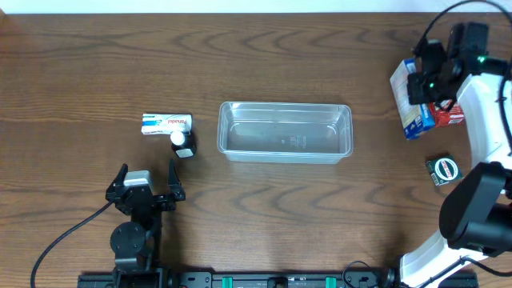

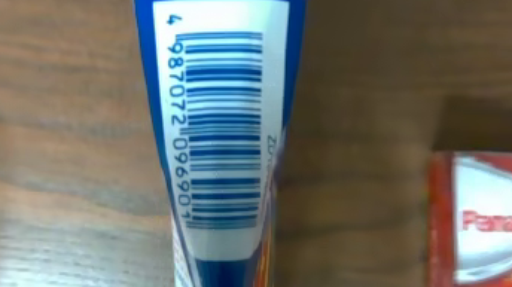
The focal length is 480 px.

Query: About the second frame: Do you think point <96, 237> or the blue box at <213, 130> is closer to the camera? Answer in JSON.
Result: {"value": "blue box at <213, 130>"}
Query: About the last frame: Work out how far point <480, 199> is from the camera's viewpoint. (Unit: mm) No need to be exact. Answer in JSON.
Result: {"value_mm": 198}
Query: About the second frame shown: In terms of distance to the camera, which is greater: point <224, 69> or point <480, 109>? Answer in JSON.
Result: {"value": "point <480, 109>"}
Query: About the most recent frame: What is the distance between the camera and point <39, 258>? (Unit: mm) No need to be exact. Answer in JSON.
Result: {"value_mm": 221}
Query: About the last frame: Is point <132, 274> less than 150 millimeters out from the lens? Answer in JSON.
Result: {"value": false}
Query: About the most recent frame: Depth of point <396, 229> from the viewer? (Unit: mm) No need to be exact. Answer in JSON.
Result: {"value_mm": 235}
